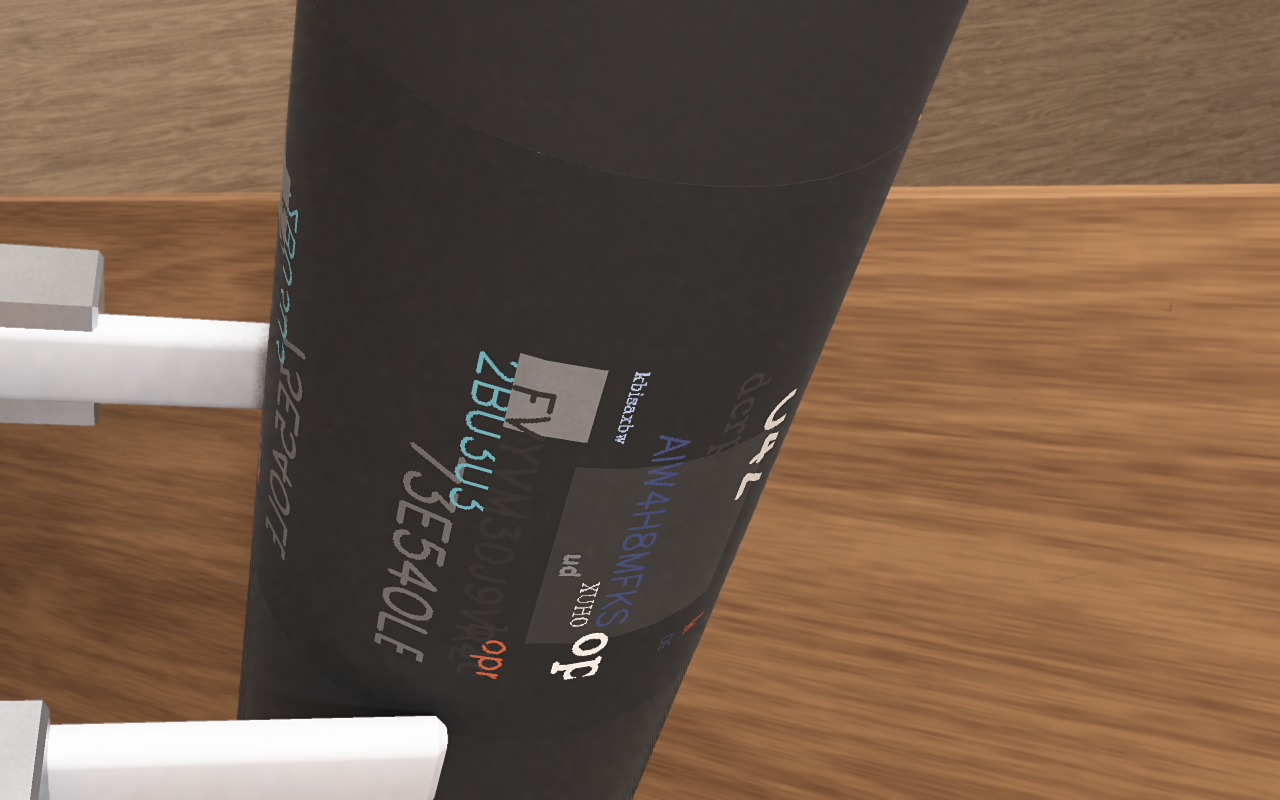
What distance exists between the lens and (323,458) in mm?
215

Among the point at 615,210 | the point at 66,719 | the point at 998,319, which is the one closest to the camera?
the point at 615,210

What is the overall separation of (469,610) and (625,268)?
0.229 feet

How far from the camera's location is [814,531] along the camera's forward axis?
0.527 m

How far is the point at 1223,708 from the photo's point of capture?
45.5 centimetres

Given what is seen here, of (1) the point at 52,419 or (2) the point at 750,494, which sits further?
(1) the point at 52,419

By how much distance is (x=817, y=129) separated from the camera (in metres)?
0.170

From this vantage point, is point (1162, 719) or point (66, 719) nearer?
point (1162, 719)

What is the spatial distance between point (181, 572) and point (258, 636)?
1.816ft

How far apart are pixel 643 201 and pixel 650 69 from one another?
0.057 ft

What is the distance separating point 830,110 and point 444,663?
0.365ft

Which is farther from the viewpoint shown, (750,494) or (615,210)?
(750,494)

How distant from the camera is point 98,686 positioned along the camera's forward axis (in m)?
0.875

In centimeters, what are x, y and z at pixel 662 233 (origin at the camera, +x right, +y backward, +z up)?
(0.3, -17.3, 2.0)

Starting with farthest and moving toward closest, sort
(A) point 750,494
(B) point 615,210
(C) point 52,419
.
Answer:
(C) point 52,419
(A) point 750,494
(B) point 615,210

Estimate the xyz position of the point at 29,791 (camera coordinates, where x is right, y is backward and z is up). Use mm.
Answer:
(-85, -201, -55)

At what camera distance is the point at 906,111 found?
0.182 meters

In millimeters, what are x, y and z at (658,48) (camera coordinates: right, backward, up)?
(2, -157, 38)

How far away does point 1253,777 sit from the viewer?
0.457 m

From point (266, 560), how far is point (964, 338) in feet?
0.929

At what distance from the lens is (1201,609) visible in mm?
450

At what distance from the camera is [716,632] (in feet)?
1.871

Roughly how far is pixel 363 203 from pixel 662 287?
0.131 ft
